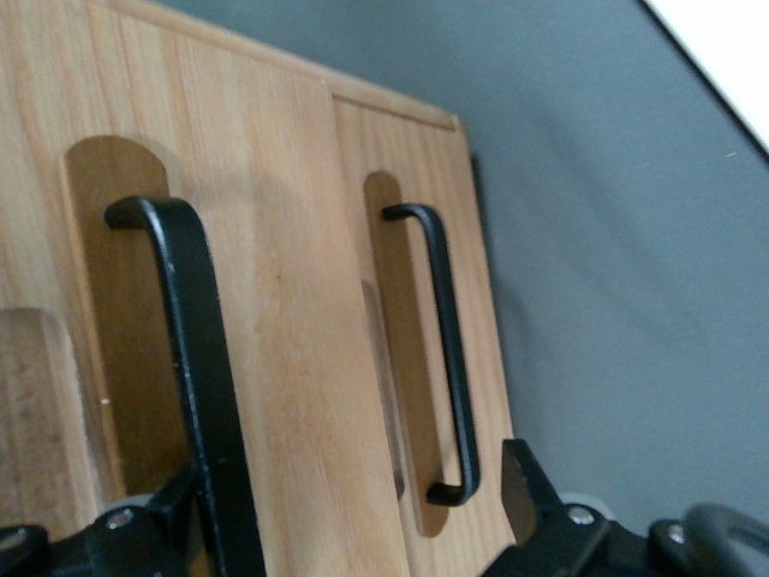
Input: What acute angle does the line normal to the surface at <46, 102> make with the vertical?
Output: 88 degrees
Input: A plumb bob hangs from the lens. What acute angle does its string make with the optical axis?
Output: 38 degrees
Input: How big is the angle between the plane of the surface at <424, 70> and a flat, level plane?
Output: 0 degrees
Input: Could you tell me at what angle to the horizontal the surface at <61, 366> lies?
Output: 67 degrees
